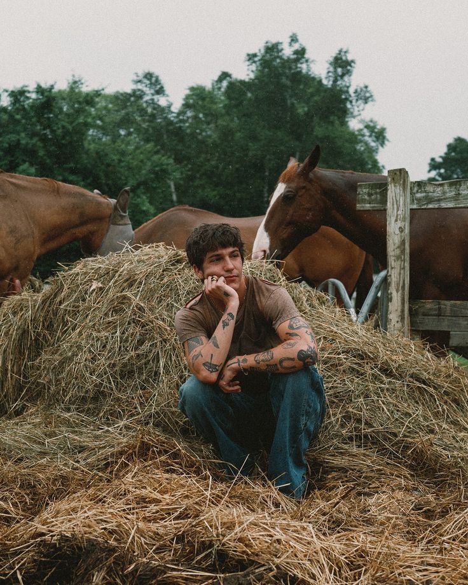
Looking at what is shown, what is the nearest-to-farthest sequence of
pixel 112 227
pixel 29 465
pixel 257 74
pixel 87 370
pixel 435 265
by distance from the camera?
pixel 29 465, pixel 87 370, pixel 435 265, pixel 112 227, pixel 257 74

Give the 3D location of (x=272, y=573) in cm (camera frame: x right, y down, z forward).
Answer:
(12, 88, 191)

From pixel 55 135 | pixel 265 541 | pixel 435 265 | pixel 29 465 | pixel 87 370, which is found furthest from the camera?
pixel 55 135

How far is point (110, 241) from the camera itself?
772 cm

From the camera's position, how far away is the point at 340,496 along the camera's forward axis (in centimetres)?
277

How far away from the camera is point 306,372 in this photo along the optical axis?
2.84 meters

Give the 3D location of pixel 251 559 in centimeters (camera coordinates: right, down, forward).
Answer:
(6, 88, 201)

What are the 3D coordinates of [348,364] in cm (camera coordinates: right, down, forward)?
(73, 45, 388)

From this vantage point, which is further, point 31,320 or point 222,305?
point 31,320

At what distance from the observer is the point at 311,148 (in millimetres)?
33688

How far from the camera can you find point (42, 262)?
10992mm

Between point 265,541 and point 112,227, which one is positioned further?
point 112,227

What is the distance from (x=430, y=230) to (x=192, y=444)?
2.92 metres

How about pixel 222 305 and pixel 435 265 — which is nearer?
pixel 222 305

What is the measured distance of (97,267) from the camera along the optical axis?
15.5ft

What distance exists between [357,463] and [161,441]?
40.1 inches

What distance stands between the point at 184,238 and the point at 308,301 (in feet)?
12.6

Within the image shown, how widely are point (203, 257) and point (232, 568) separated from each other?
147cm

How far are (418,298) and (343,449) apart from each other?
2265 mm

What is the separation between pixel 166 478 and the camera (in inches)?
108

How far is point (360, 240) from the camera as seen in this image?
5.64 metres

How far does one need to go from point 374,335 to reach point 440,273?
3.68 feet

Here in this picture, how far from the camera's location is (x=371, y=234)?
18.1 ft
